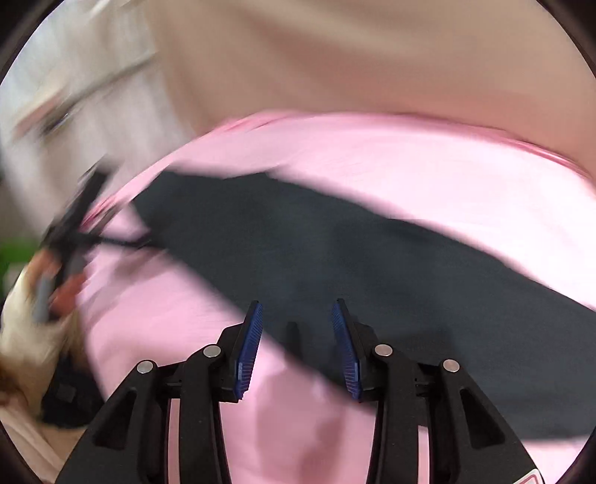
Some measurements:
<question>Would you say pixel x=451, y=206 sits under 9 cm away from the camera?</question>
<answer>nope</answer>
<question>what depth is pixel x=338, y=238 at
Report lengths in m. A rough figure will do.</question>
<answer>0.19 m</answer>
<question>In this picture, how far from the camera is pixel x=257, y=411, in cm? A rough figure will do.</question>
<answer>12 cm</answer>
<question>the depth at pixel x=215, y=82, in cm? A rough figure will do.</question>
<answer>53 cm</answer>
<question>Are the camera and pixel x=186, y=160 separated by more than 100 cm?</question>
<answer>nope</answer>
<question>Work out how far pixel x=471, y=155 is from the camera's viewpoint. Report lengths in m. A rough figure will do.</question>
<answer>0.27 m</answer>
